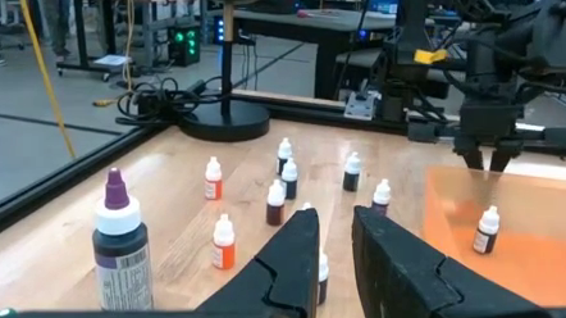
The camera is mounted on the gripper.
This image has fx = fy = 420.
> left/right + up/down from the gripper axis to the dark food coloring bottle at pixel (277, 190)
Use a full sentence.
Aligning the claw with the dark food coloring bottle at pixel (277, 190) in gripper coordinates takes 2.7 centimetres left and 13.2 centimetres down.
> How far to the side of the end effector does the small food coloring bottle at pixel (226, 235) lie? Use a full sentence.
Centering the tool tip on the small food coloring bottle at pixel (226, 235) calls for a sideways translation of 6.9 centimetres left.
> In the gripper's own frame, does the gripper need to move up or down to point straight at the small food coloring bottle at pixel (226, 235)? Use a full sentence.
In the end effector's frame, pointing straight at the small food coloring bottle at pixel (226, 235) requires the gripper to move down.
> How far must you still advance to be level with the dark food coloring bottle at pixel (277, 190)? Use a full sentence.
Along the tool axis, the dark food coloring bottle at pixel (277, 190) sits beyond the tool tip by 28.7 centimetres.
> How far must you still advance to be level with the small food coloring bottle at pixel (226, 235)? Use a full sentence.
Moving straight along its axis, the tool tip reaches the level of the small food coloring bottle at pixel (226, 235) after 21.5 centimetres.
